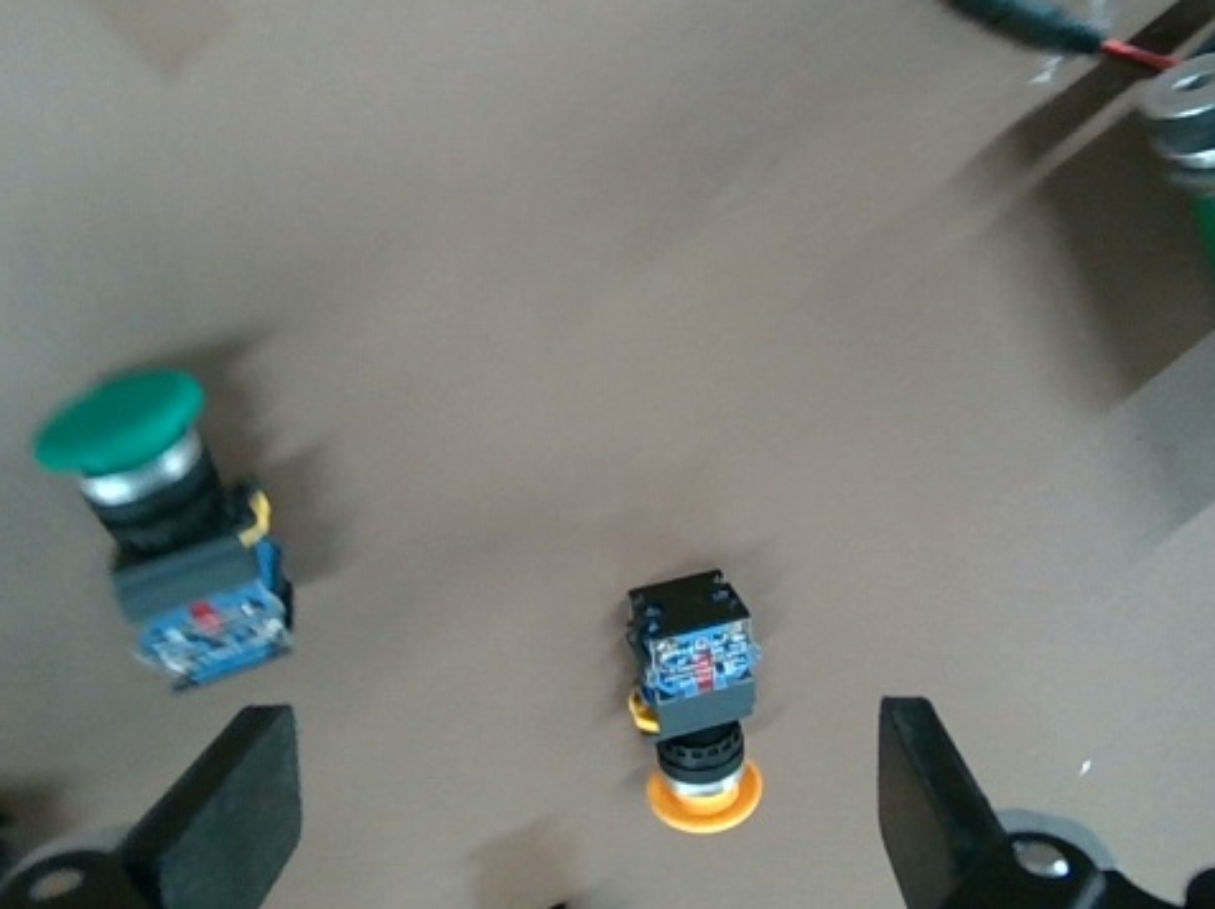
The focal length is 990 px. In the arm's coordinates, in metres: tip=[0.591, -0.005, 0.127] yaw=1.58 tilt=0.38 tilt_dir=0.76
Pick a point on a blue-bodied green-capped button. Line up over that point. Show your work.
Blue-bodied green-capped button: pixel (131, 416)
Where the gripper would land: (496, 409)
Offset right in the image ≈ -0.089 m
Offset up in the image ≈ 0.020 m
Image right, in the arm's axes = (cos(yaw), sin(yaw)) = (cos(1.58), sin(1.58)) = (-0.009, 1.000)
Image up, in the arm's axes = (-sin(yaw), cos(yaw)) = (-1.000, -0.009)
Move = offset right × image right + offset up × image up = -0.089 × (-0.009, 1.000) + 0.020 × (-1.000, -0.009) = (-0.019, -0.089) m
New position = tip + move = (0.591, -0.005) + (-0.019, -0.089) = (0.572, -0.094) m
Distance to move = √((-0.019)² + (-0.089)²) = 0.091 m
Lined up before the move (within 0.02 m)? 0.091 ≥ 0.02, so no
